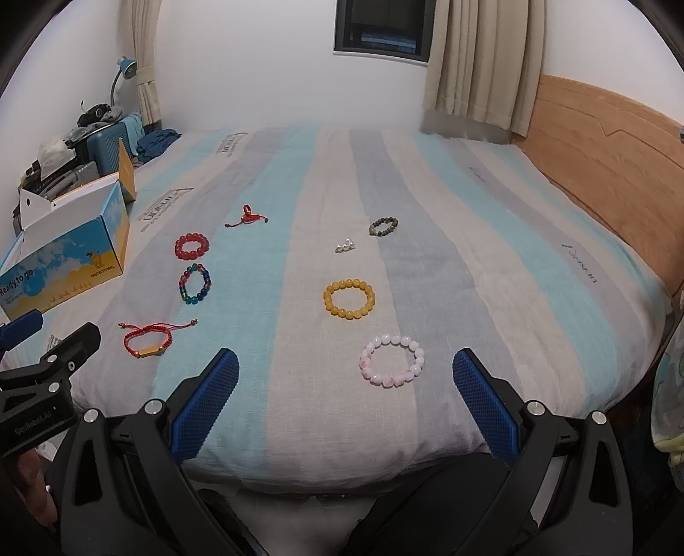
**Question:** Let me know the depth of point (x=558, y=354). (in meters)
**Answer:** roughly 0.285 meters

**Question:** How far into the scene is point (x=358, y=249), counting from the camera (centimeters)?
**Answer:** roughly 43.1 centimeters

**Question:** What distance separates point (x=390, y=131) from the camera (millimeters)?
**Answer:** roughly 1150 millimeters

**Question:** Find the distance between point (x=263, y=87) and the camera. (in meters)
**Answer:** roughly 1.004 meters

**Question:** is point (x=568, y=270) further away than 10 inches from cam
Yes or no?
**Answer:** yes

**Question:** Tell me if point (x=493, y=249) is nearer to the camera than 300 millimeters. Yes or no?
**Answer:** no

